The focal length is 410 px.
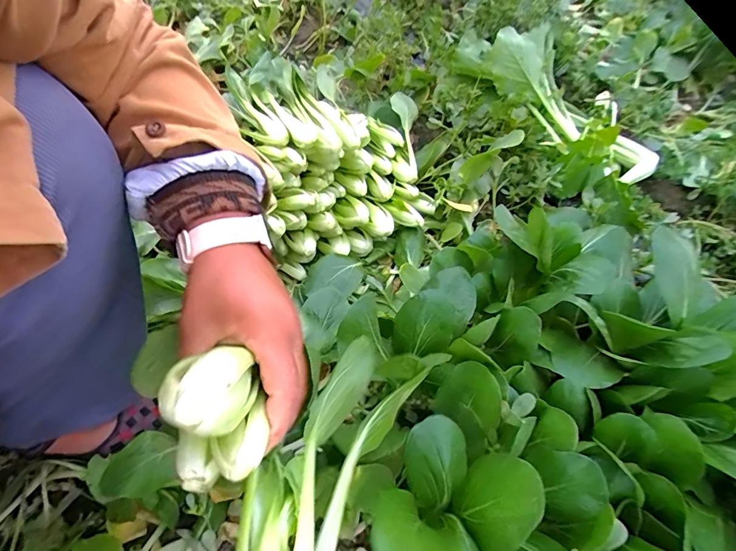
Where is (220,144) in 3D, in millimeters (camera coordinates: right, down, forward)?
(-107, -95, 300)

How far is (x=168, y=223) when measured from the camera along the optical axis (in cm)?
29.5

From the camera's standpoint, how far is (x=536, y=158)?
2.170ft

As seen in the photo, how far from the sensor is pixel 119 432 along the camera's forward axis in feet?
1.605

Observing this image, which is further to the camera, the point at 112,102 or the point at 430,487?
the point at 430,487

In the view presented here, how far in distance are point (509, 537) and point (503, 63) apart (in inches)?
29.66

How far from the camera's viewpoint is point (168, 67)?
32.8 cm

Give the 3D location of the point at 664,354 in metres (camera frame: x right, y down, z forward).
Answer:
(0.282, 0.075, 0.395)

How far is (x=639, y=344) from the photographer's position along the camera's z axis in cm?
44.2

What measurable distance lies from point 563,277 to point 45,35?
0.476 metres

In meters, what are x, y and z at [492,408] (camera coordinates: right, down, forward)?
(0.114, 0.122, 0.380)

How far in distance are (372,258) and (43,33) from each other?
49.0cm

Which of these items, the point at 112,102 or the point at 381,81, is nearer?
the point at 112,102

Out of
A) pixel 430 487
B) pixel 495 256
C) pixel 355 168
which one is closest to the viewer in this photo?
pixel 430 487

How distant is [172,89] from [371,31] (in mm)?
832

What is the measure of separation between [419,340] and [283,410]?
207 mm

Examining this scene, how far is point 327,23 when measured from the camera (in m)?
0.994

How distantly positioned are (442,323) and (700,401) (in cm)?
24.9

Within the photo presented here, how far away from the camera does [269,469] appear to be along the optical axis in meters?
0.260

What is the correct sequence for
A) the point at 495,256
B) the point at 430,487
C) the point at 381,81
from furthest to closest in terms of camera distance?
the point at 381,81
the point at 495,256
the point at 430,487

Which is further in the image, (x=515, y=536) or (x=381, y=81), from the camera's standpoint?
(x=381, y=81)

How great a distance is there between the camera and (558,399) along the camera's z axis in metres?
0.400

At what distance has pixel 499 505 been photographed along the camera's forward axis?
1.059 feet
